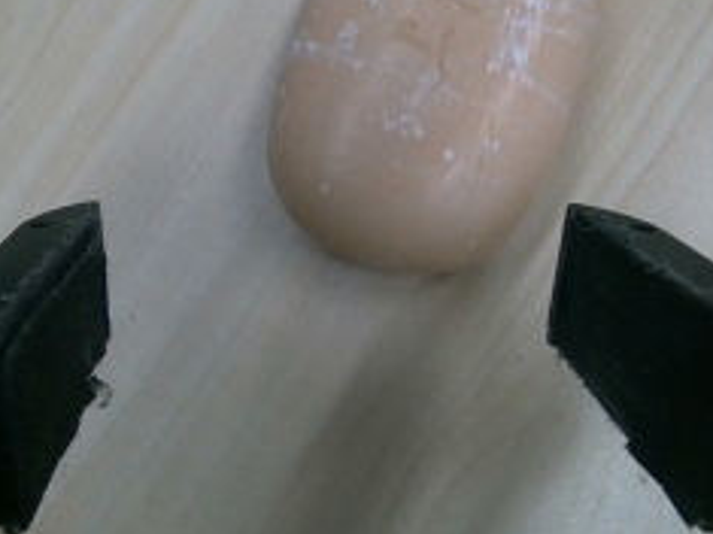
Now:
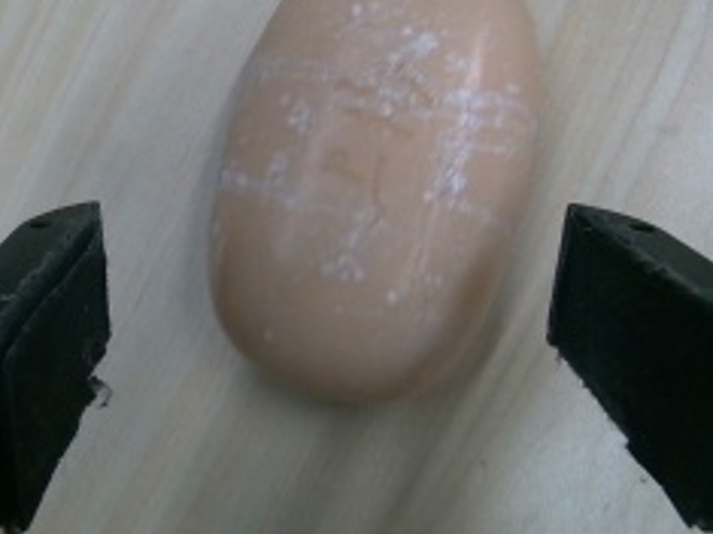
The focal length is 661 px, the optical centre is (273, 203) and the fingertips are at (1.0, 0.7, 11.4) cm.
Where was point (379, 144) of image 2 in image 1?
[448, 17]
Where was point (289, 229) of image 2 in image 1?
[355, 88]
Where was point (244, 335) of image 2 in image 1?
[299, 189]
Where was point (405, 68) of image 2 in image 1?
out of view
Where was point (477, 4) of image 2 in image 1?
out of view
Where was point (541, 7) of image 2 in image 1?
out of view
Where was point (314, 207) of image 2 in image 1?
[380, 69]
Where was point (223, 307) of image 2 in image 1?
[279, 169]
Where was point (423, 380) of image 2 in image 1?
[471, 249]
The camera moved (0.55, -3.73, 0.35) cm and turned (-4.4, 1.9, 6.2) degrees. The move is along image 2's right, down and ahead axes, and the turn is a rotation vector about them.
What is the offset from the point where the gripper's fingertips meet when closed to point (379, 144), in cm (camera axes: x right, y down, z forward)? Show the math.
Match in image 1: (448, 17)
Lens distortion: small
With the camera's turn undone = (448, 17) rotated by (4.4, -1.9, -6.2) degrees = (405, -54)
Shift in y = -54 − 144 = -198 px
Pixels from centre = -54 − 203 = -257 px
Depth = (focal length × move down − pixels from centre × move ahead) / shift = (661 × (-3.73) − (-257) × 0.35) / (-198) = (-2465.53 − (-89.95)) / (-198) = -2375.58 / (-198) = 12.0 cm
Right of the camera = (x − centre x) × depth / focal length = (379 − 273) × 12.0 / 661 = 1.9 cm
Down from the camera = (y − centre y) × depth / focal length = (144 − 203) × 12.0 / 661 = -1.1 cm
Offset = (right, down, depth) − fingertips = (1.9, -1.1, 12.0) − (1.0, 0.7, 11.4) = (0.9, -1.8, 0.6) cm
Is that point where the fingertips would close? maybe
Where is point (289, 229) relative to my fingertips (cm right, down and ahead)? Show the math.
Match in image 1: (355, 88)
Lens distortion: small
With the camera's turn undone = (355, 88) rotated by (4.4, -1.9, -6.2) degrees = (318, 28)
Shift in y = 28 − 229 = -201 px
Pixels from centre = 28 − 203 = -175 px
Depth = (focal length × move down − pixels from centre × move ahead) / shift = (661 × (-3.73) − (-175) × 0.35) / (-201) = (-2465.53 − (-61.25)) / (-201) = -2404.28 / (-201) = 12.0 cm
Right of the camera = (x − centre x) × depth / focal length = (289 − 273) × 12.0 / 661 = 0.3 cm
Down from the camera = (y − centre y) × depth / focal length = (229 − 203) × 12.0 / 661 = 0.5 cm
Offset = (right, down, depth) − fingertips = (0.3, 0.5, 12.0) − (1.0, 0.7, 11.4) = (-0.7, -0.2, 0.6) cm
Is that point where the fingertips would close? maybe
